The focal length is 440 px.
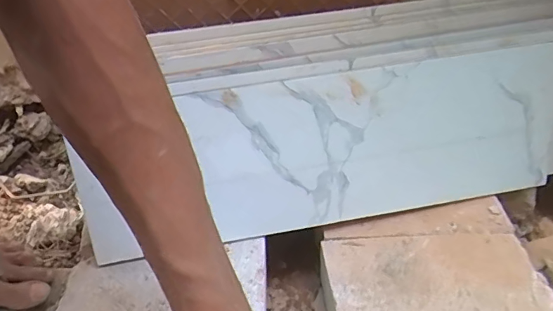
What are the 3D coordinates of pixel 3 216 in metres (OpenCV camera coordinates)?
(-0.351, 0.078, 0.533)

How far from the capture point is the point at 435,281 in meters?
0.431

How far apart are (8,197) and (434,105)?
0.536m

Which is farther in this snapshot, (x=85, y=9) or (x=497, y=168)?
(x=497, y=168)

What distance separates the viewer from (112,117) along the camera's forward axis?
216 millimetres

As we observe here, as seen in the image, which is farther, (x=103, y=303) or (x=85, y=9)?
(x=103, y=303)

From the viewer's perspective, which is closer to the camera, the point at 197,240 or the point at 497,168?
the point at 197,240

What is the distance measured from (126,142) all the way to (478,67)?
36.0 centimetres

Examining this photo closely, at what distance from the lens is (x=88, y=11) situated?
208 mm

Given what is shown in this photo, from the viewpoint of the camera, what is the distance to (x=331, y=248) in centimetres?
46.7

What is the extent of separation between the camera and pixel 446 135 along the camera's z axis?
1.525 ft

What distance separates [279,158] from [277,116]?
4.2 centimetres

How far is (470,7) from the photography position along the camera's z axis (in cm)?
49.0

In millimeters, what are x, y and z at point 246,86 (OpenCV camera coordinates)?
(-28, -63, 406)

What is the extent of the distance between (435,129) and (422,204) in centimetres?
8.3

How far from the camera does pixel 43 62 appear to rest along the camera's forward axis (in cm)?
21.4

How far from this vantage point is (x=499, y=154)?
486mm

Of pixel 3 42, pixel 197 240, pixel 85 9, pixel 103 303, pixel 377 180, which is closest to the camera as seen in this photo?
pixel 85 9

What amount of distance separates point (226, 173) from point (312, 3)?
0.224 m

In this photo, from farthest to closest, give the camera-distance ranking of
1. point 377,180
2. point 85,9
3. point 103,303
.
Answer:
1. point 377,180
2. point 103,303
3. point 85,9

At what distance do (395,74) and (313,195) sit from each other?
5.53 inches

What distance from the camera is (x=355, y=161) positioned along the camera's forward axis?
1.484 ft

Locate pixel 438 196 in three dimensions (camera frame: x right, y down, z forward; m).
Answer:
(0.172, 0.045, 0.488)
